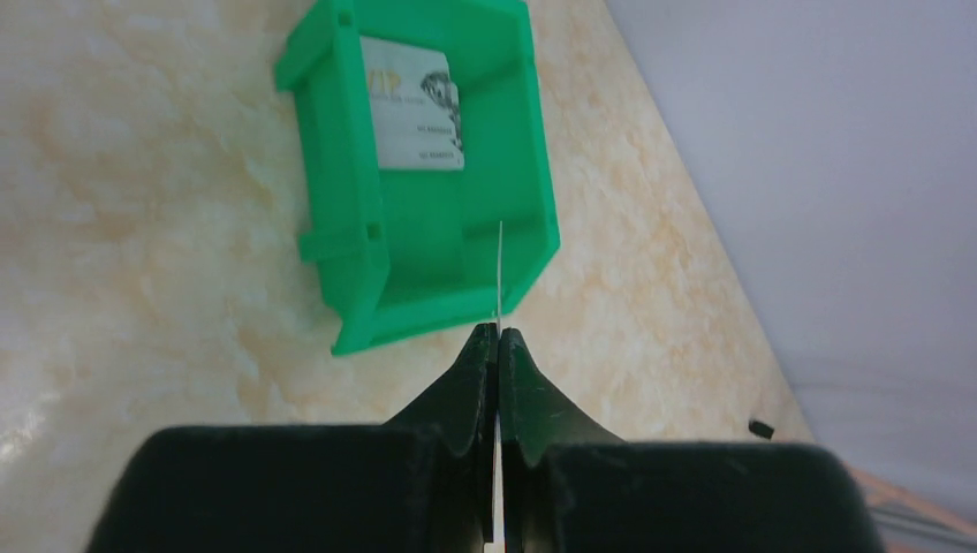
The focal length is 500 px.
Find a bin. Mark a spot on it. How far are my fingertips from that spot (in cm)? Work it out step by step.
Where the fingertips would meet: pixel (496, 341), depth ≈ 14.9 cm
Bin: pixel (347, 230), depth ≈ 21.5 cm
Ahead = object depth − fingertip depth = 21.5 − 14.9 = 6.6 cm
Right of the fingertips ≈ -6.4 cm
Down from the fingertips ≈ -3.9 cm
Straight-line distance = √(ahead² + right² + down²) = √(6.6² + (-6.4)² + (-3.9)²) = 10.0 cm
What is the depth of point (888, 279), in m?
0.531
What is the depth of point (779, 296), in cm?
63.1
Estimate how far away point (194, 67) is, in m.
0.236
